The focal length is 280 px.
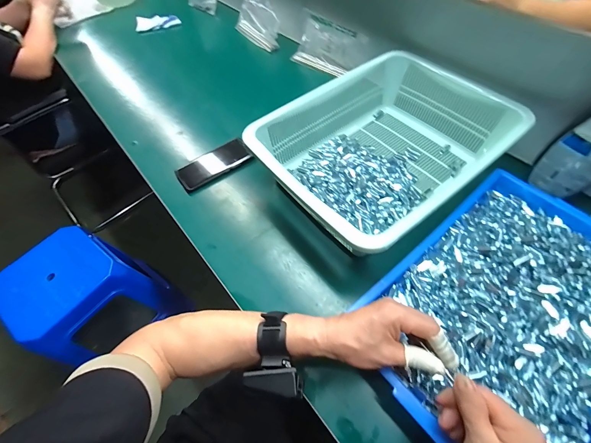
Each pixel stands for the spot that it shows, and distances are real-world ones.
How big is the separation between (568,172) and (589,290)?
213mm

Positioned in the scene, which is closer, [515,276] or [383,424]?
[383,424]

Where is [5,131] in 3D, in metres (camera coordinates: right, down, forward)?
(-0.981, -0.306, 0.941)

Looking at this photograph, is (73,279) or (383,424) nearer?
(383,424)

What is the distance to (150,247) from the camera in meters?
1.50

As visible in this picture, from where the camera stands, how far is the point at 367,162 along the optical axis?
54.4cm

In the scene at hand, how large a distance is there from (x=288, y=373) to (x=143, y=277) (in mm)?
782

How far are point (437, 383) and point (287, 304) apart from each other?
8.68 inches

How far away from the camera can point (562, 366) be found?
35.7cm

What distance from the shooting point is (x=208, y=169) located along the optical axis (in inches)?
23.66

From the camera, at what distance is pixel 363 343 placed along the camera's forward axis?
1.004 ft

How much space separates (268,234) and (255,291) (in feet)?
0.37

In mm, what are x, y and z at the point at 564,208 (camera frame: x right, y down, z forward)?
(440, -21, 456)

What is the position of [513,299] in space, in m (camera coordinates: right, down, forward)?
(0.306, 0.109, 0.391)

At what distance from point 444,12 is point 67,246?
119.8 cm

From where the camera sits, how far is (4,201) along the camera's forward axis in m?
1.51

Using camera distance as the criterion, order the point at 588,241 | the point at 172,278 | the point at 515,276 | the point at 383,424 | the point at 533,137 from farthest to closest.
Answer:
the point at 172,278, the point at 533,137, the point at 588,241, the point at 515,276, the point at 383,424

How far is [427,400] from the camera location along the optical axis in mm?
342

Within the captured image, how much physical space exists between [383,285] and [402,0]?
2.341ft

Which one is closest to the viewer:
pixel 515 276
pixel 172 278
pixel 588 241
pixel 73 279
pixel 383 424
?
pixel 383 424

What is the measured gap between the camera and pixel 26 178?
1.57 metres

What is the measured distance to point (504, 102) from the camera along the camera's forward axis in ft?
1.68

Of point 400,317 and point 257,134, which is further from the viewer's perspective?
point 257,134
